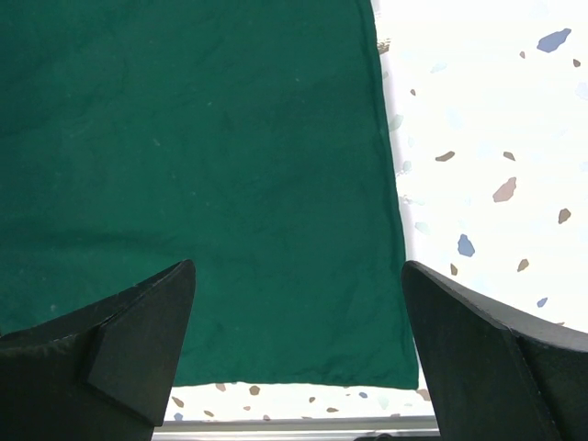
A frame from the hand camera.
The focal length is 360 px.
Which of the two, the point at column 200, row 62 or the point at column 322, row 401, is further from the camera?
=> Probably the point at column 322, row 401.
Which of the two, the point at column 28, row 190 or the point at column 407, row 212, is further from the camera?
=> Probably the point at column 28, row 190.
Need depth of the point at column 398, row 255 from the camera.
=> The depth is 30.5 cm.
In this picture, how far from the camera is the point at column 433, row 218?
=> Its depth is about 29.3 cm.
Tell me the distance from the camera to the point at column 9, row 134.
=> The camera is 32.1 cm from the point at column 9, row 134.
